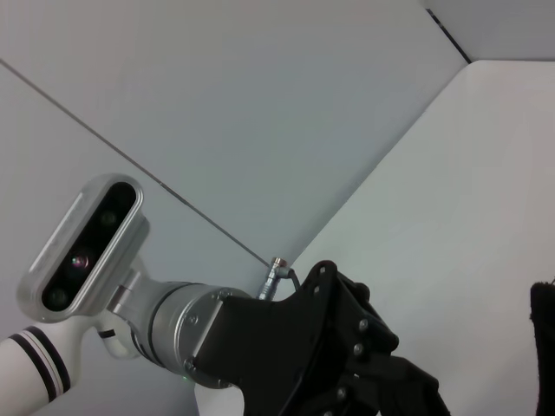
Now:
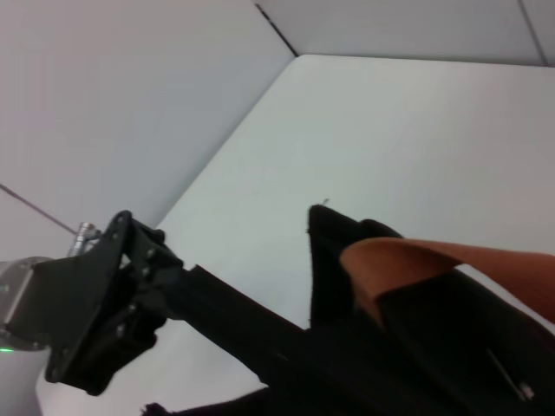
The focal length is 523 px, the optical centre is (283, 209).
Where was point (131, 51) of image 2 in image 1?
[296, 65]
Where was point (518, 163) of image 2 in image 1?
out of view
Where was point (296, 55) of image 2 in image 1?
[468, 61]
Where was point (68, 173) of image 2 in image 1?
[234, 186]
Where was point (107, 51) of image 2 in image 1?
[274, 67]
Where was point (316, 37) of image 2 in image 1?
[496, 40]
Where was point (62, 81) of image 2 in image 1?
[231, 98]
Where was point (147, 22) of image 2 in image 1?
[314, 36]
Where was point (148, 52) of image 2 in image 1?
[313, 65]
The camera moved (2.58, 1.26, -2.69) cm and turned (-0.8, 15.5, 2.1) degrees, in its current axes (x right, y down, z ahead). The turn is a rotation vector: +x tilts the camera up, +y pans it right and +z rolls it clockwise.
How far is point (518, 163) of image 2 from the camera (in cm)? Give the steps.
In image 1: out of view, so can't triangulate
Depth: about 43.7 cm
